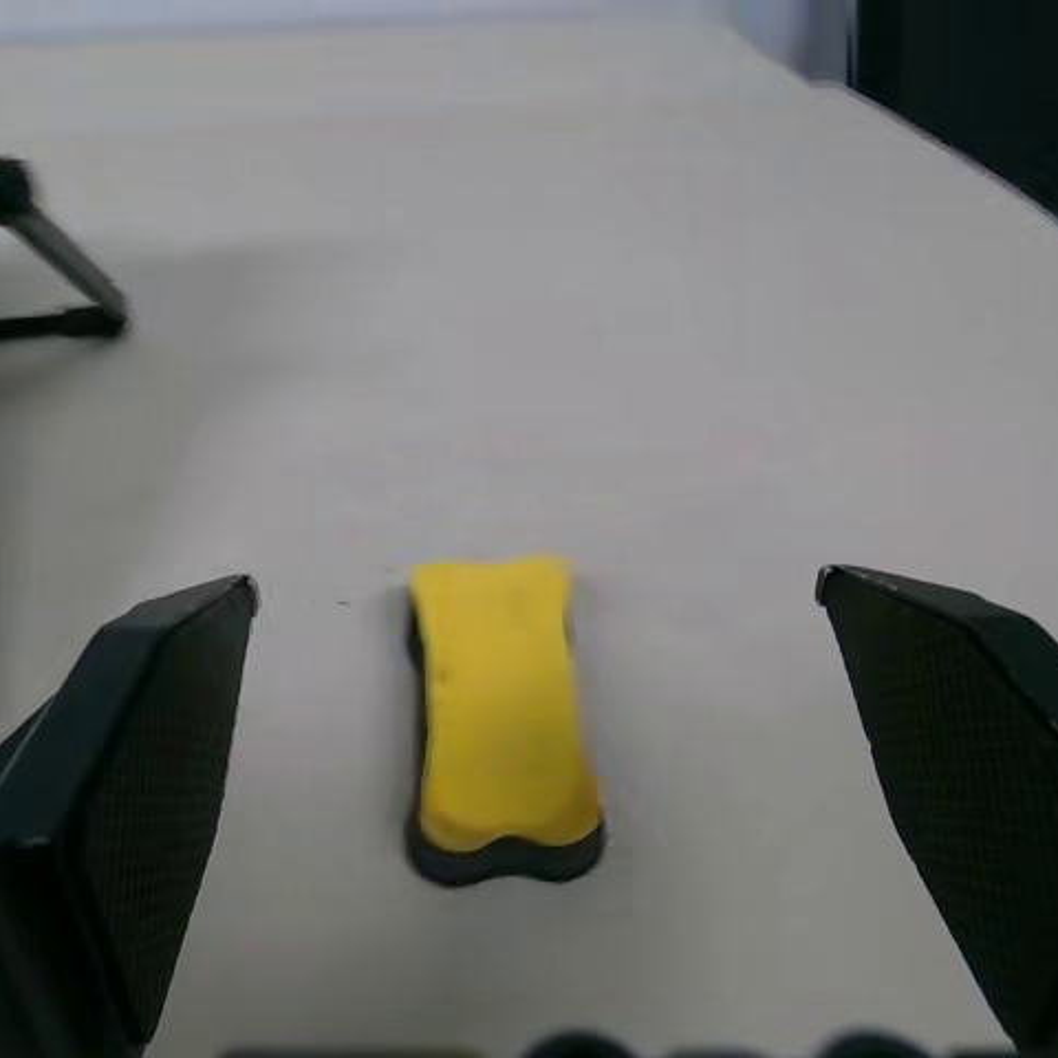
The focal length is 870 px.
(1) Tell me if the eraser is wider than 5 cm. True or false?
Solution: false
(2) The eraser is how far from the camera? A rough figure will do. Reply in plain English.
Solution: Maybe 18 cm.
